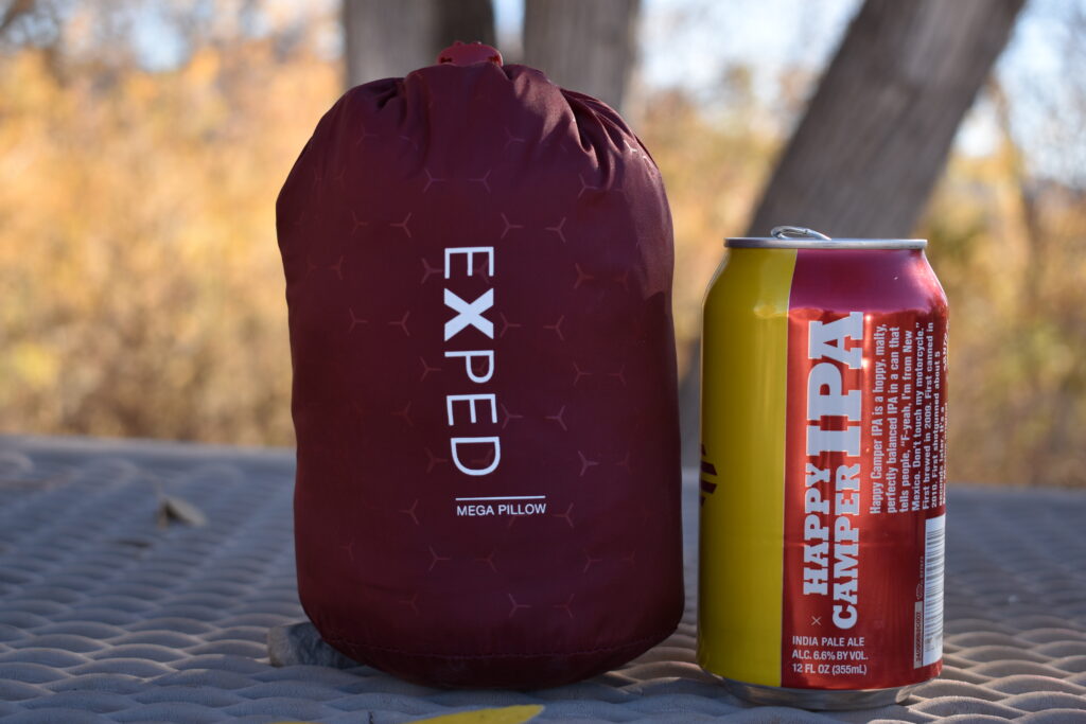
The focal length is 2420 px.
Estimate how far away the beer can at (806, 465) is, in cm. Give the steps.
Opposite edges: (821, 232), (812, 708)
True span ≈ 12.2 cm
Span in pixels = √((821 − 812)² + (708 − 232)²) = 476 px
Distance from the camera = focal length × true span ÷ span in pixels = 2420 × 12.2 ÷ 476 = 62.0 cm
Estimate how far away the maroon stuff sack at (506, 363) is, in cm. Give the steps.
Opposite edges: (466, 44), (490, 686)
True span ≈ 16.5 cm
Span in pixels = √((490 − 466)² + (686 − 44)²) = 642 px
Distance from the camera = focal length × true span ÷ span in pixels = 2420 × 16.5 ÷ 642 = 62.2 cm
